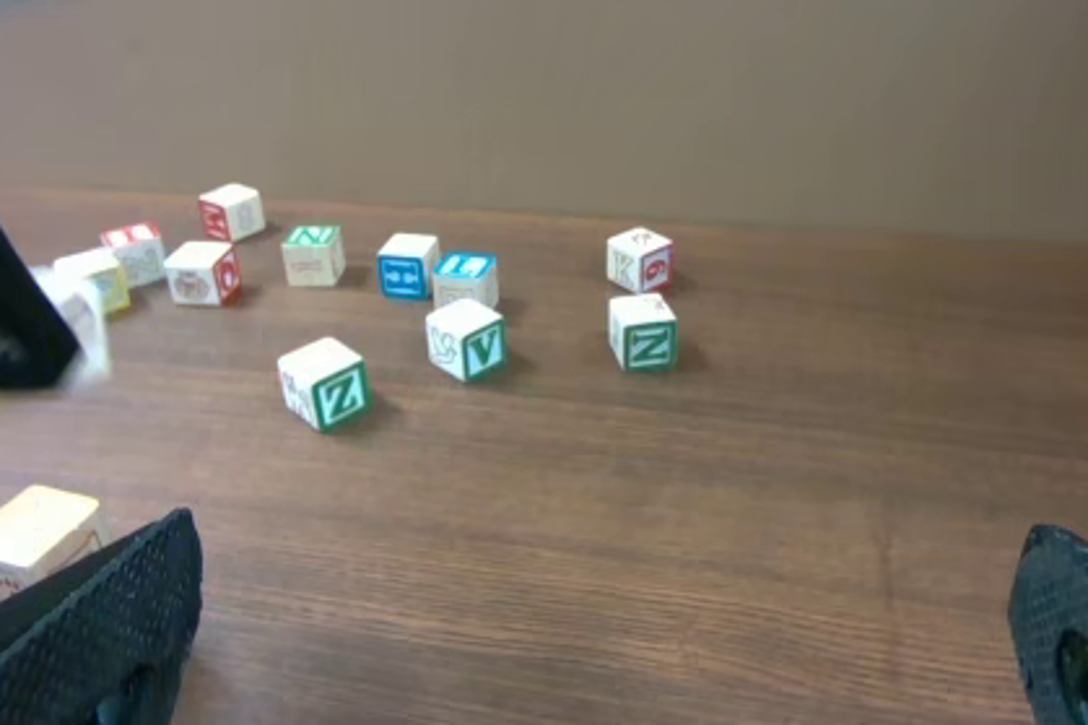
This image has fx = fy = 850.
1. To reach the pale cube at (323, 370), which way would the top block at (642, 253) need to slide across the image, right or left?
Left
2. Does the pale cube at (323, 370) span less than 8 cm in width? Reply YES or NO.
YES
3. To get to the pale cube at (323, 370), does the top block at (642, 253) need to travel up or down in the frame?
Down
